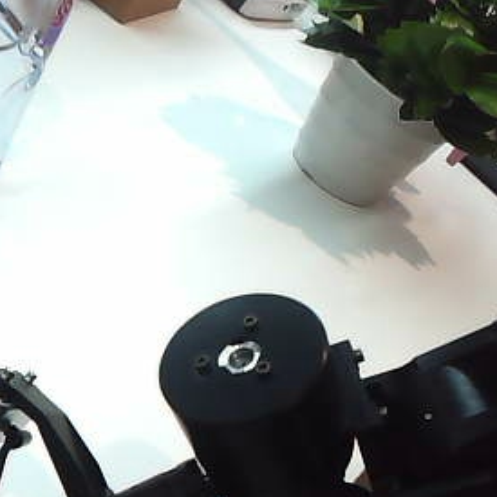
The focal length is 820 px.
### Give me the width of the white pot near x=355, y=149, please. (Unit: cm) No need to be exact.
Roughly 13 cm

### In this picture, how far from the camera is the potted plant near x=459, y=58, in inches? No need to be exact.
Roughly 30 in

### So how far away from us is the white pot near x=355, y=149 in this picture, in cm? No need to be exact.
Roughly 87 cm

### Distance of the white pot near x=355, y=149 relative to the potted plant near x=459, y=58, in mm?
Roughly 146 mm

